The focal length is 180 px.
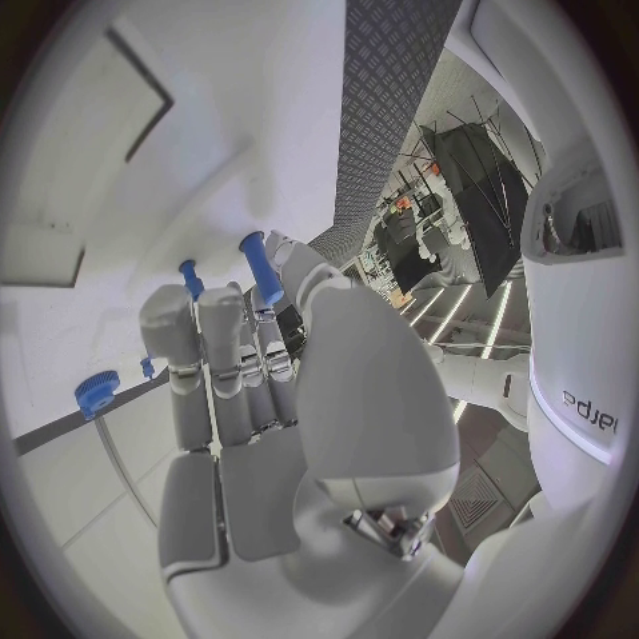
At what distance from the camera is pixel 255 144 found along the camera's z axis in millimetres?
61

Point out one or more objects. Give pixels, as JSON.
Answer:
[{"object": "blue peg", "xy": [259, 270]}]

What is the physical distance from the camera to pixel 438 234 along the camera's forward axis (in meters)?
1.897

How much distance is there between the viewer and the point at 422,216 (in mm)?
1819

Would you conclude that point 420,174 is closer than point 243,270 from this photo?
No

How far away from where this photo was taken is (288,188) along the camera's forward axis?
4.06 inches

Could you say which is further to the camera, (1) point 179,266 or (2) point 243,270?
(2) point 243,270

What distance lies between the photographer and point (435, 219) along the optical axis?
1845 millimetres

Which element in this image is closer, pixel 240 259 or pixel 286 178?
pixel 286 178

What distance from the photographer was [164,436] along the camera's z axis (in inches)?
25.76

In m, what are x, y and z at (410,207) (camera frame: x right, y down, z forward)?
(0.894, -0.876, 1.514)

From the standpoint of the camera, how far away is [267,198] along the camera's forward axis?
0.321 feet

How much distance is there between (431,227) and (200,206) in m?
2.529

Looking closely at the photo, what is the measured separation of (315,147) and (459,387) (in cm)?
46.1

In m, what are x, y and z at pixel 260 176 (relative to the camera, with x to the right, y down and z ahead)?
(-0.030, -0.060, 0.080)

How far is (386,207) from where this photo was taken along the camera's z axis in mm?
1758

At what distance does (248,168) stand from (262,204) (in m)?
0.030

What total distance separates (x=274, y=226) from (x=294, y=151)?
2.31 inches
